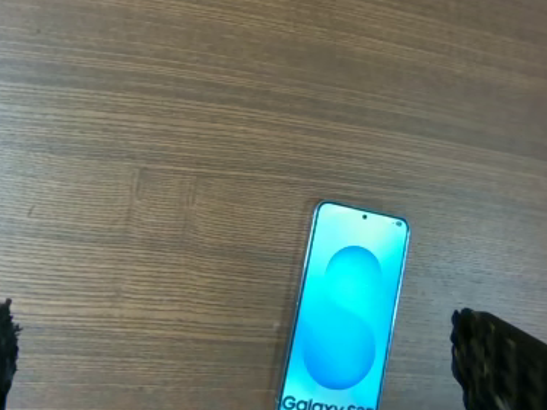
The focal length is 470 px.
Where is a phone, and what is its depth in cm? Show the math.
Position in the image: (357, 243)
Edge pixels: (297, 310), (392, 328)
Apparent size = √((392 - 297)² + (328 - 310)²) = 97 px
Actual size ≈ 6.8 cm
Distance from the camera = focal length × actual size / apparent size = 470 × 6.8 / 97 = 32.9 cm
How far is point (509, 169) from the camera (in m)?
0.362
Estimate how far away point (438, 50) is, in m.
0.358
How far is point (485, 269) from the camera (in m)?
0.350
